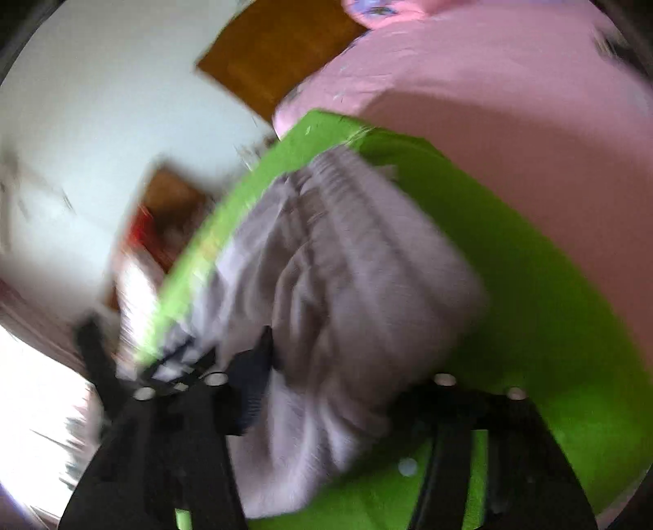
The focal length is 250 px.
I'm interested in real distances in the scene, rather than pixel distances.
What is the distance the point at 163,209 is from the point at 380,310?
1744mm

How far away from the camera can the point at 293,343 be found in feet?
0.34

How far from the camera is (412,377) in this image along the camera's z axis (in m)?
0.08

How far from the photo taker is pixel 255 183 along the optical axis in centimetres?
32.0

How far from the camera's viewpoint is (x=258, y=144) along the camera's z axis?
120.1 centimetres

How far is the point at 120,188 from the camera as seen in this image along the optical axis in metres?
1.17

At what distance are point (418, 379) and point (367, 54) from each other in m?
0.94

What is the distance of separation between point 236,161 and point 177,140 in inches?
16.38

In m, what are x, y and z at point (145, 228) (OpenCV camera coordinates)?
(-1.172, -0.260, 1.288)

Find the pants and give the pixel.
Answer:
(359, 261)

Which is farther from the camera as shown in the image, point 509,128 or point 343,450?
point 509,128

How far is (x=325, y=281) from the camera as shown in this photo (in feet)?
0.35

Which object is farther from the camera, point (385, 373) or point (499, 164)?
point (499, 164)

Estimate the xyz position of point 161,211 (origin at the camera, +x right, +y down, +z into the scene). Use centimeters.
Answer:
(-110.7, -38.3, 137.3)

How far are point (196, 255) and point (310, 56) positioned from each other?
1.21 meters

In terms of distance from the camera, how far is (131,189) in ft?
3.99

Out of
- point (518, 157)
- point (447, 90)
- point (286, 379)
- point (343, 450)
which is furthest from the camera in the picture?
point (447, 90)

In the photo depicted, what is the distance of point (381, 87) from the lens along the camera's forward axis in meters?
0.42
